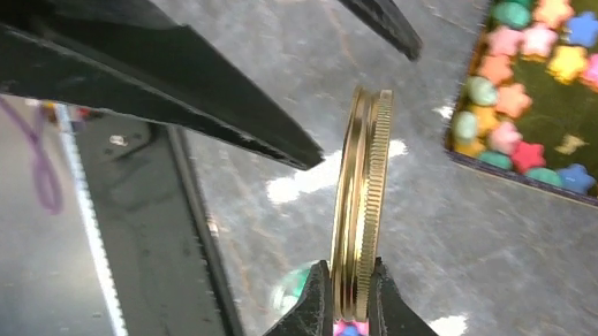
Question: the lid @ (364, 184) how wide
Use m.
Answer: 0.012 m

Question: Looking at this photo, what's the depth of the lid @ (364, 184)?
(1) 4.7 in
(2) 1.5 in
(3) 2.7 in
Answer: 1

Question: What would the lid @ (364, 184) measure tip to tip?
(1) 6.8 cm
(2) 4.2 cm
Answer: 1

